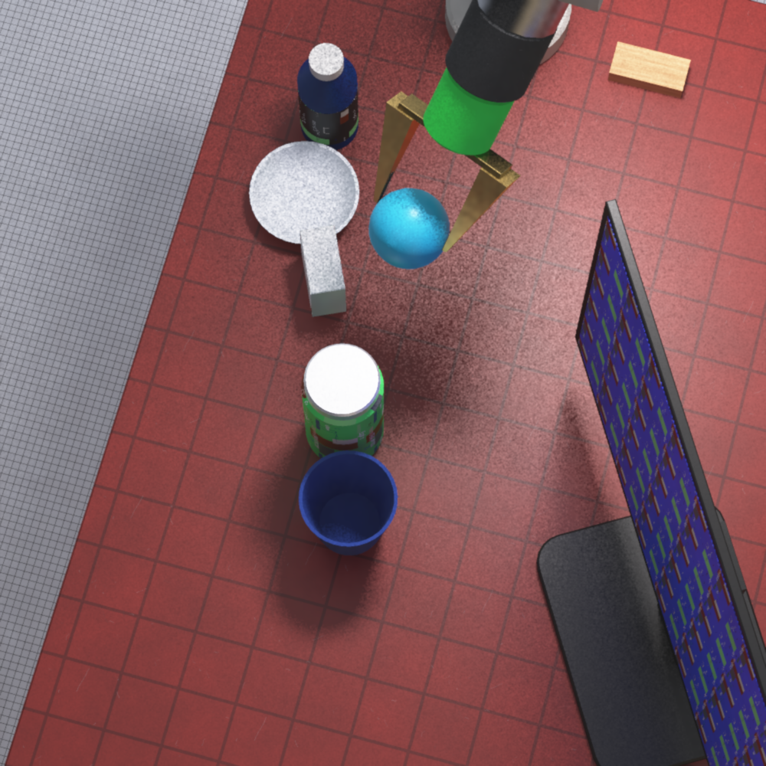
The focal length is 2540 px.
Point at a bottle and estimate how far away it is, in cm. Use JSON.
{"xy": [328, 97], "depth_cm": 222.2}
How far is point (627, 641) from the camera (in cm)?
218.0
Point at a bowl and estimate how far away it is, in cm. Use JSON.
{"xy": [303, 190], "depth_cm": 231.0}
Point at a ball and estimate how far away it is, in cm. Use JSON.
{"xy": [409, 228], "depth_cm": 205.1}
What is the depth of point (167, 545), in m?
2.22
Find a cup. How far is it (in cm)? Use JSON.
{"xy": [348, 501], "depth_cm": 222.3}
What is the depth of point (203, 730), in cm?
216.7
